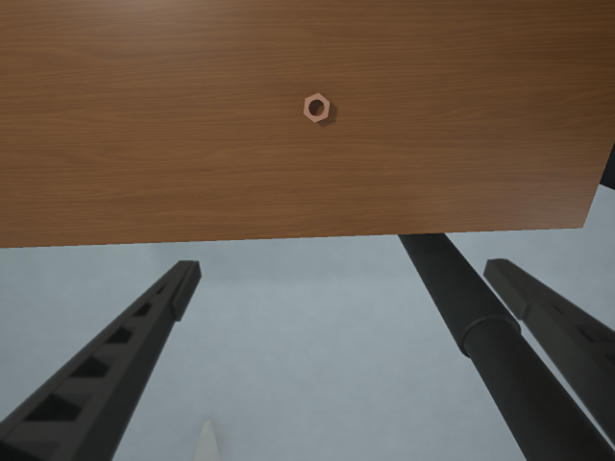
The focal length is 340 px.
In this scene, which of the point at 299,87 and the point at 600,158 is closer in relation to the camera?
the point at 299,87

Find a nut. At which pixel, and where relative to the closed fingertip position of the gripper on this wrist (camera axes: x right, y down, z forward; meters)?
(322, 113), offset (0.005, -0.134, 0.248)

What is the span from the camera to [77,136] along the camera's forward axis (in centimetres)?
37.4

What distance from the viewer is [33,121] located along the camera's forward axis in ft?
1.202

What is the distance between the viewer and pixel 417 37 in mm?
334

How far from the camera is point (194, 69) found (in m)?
0.345

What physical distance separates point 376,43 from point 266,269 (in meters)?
1.260

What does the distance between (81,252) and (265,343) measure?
944 millimetres

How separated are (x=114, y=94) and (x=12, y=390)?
2.303m

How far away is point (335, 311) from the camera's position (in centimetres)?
162.9

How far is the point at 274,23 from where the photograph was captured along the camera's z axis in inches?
12.90

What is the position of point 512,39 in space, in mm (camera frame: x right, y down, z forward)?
(205, -190, 336)

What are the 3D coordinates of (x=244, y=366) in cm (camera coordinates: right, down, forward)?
(-33.4, 72.2, 178.8)

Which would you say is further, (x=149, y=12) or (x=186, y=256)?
(x=186, y=256)

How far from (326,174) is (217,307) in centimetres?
136.8

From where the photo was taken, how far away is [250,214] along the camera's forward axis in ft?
1.372

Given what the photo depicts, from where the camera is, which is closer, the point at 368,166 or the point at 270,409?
the point at 368,166

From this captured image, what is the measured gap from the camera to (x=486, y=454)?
2162 mm
